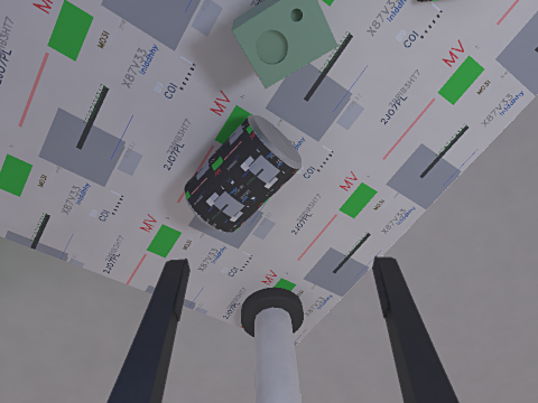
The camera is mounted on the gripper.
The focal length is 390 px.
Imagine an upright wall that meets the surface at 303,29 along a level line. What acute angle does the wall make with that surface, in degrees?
90°.
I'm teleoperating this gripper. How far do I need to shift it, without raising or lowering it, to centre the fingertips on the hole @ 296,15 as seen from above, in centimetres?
6.8 centimetres.
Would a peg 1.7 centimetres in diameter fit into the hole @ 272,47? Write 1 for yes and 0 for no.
1
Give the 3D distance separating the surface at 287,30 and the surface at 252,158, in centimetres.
11.6 centimetres.
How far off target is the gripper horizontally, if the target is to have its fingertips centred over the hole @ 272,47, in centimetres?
3.9 centimetres.
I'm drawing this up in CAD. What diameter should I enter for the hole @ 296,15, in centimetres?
0.9 centimetres.
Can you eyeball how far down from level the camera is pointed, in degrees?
59°.
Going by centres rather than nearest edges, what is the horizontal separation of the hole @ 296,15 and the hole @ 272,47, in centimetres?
3.0 centimetres.
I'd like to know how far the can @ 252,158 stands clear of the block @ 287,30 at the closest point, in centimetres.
3.9 centimetres.
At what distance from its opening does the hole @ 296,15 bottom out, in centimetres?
0.8 centimetres.
